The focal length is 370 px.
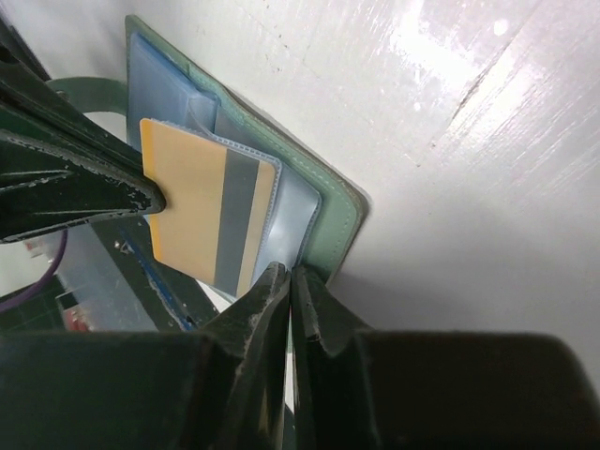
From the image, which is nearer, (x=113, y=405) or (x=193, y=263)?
(x=113, y=405)

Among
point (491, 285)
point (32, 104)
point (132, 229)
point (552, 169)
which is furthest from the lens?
point (132, 229)

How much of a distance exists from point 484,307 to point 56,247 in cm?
68.5

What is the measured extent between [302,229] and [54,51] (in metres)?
0.257

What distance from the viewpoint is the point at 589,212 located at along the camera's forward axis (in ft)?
0.259

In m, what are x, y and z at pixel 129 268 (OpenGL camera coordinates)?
(-0.155, -0.036, -0.332)

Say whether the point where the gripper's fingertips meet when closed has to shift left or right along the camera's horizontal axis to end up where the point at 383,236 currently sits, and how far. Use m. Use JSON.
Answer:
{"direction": "right", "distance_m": 0.030}

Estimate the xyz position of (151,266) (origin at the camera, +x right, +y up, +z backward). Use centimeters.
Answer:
(-11.9, -3.0, -29.2)

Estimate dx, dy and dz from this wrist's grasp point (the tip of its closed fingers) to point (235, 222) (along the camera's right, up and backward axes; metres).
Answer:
(-0.023, 0.021, -0.001)

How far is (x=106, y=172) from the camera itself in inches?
5.71

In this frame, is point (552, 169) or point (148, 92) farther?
point (148, 92)

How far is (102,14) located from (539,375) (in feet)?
0.790

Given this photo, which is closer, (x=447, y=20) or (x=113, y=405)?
(x=113, y=405)

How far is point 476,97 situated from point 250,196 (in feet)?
0.276

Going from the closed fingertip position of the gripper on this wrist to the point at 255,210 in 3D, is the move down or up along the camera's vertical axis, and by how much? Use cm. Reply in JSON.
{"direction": "up", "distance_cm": 2.6}

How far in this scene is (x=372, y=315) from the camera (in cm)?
13.9

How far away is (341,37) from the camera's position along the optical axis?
103 millimetres

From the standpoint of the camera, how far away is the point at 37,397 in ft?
0.093

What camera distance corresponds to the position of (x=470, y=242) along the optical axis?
0.101 metres

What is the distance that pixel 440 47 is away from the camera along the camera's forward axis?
8.6 centimetres

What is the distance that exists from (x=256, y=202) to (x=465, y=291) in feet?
0.259

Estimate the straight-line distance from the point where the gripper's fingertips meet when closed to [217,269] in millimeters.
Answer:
41

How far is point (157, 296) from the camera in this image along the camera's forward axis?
0.995 ft

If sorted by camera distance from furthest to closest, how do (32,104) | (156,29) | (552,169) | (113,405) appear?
1. (156,29)
2. (32,104)
3. (552,169)
4. (113,405)

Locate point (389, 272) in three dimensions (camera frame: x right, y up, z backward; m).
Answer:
(0.031, -0.015, -0.125)

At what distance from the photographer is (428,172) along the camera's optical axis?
10.1 centimetres

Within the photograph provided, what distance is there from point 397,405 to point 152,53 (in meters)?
0.183
